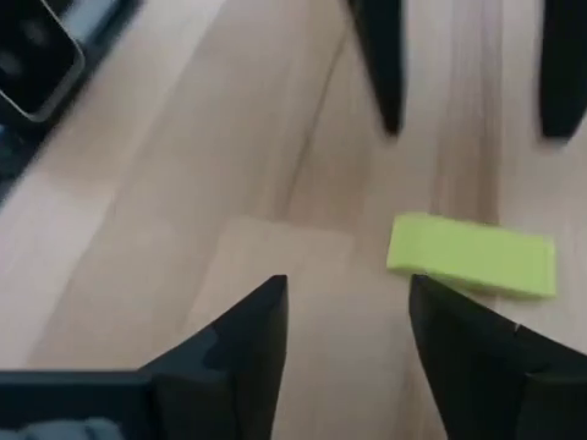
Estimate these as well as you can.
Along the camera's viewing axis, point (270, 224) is 14.3 cm out.
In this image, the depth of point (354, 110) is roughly 16.5 cm.
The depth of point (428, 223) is 13.2 cm.
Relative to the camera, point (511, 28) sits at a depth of 17.9 cm.
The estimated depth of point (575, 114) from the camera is 10.6 cm.
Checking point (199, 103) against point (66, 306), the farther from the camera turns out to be point (199, 103).
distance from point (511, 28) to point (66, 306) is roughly 21.8 cm
